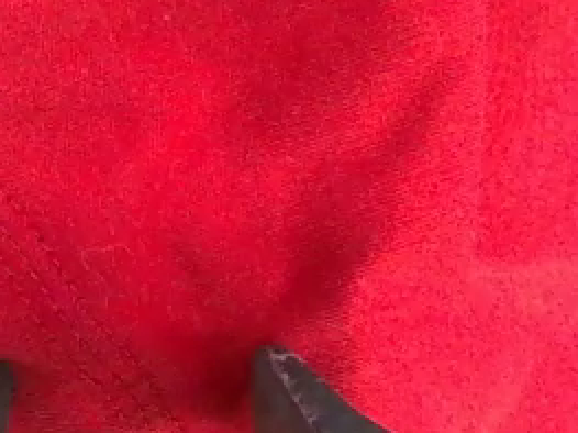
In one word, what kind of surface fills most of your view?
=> Fabric
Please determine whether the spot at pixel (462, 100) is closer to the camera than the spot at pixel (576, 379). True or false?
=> True.
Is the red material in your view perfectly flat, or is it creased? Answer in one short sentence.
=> It is creased, with a shadowed fold running up from near the dark tip at the bottom.
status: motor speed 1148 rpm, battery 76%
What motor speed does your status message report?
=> 1148 rpm
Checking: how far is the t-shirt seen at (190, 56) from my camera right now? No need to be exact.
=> About 14 cm from the camera.
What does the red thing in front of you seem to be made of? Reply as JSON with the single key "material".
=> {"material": "fabric"}
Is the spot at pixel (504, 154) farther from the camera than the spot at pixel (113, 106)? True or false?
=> True.
